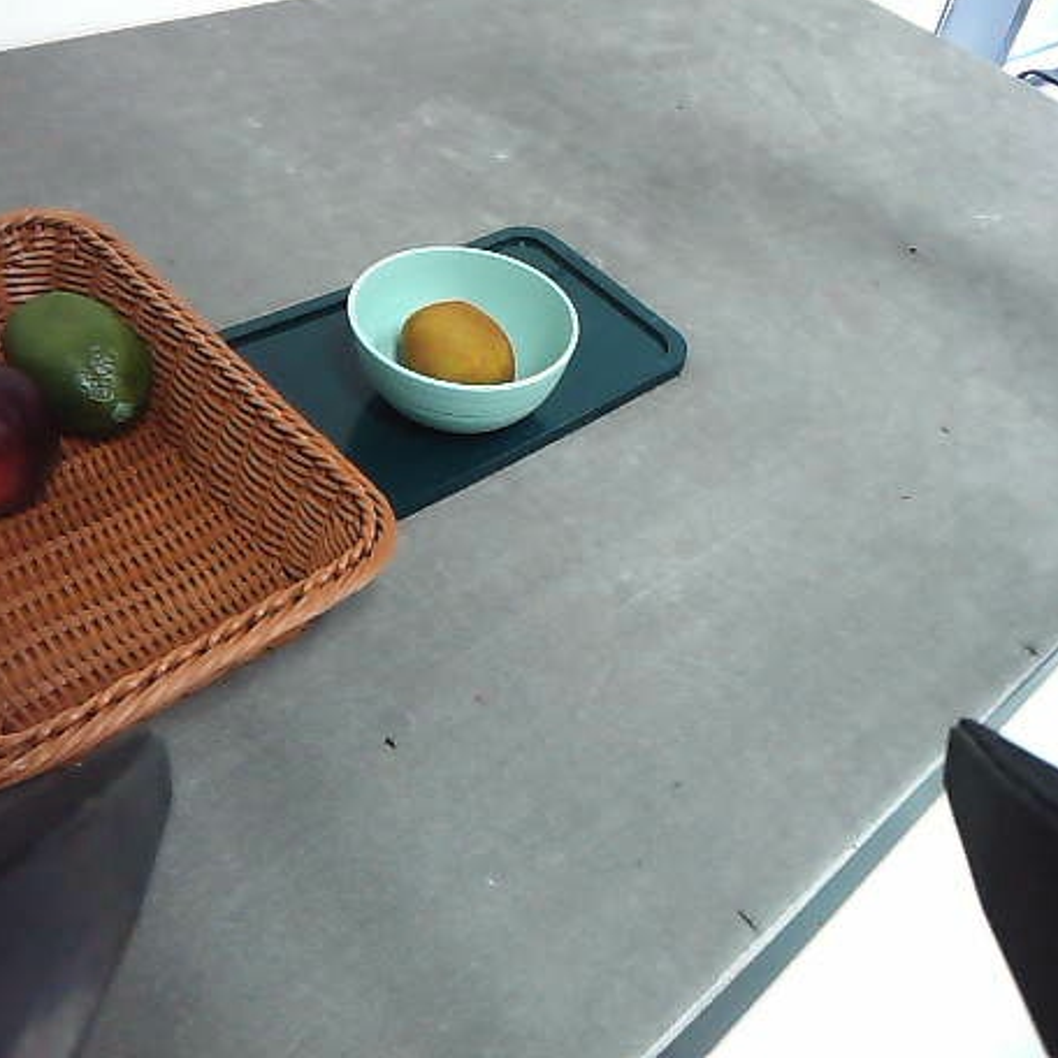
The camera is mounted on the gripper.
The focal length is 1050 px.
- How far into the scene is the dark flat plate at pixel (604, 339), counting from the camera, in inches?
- 25.2 inches.
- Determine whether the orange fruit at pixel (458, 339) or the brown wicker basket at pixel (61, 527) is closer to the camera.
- The brown wicker basket.
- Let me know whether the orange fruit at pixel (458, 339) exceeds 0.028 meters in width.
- Yes.
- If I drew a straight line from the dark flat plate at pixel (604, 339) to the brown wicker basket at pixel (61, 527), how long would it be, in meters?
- 0.320 meters.
